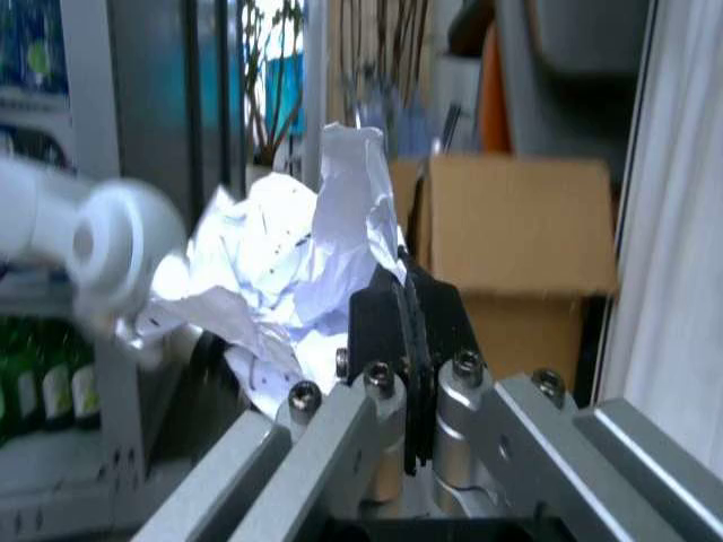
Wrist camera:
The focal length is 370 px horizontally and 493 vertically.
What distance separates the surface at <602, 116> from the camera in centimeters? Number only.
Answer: 87.5
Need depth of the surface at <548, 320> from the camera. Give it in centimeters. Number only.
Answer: 66.4
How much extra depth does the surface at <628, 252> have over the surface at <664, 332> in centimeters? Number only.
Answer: 7.6
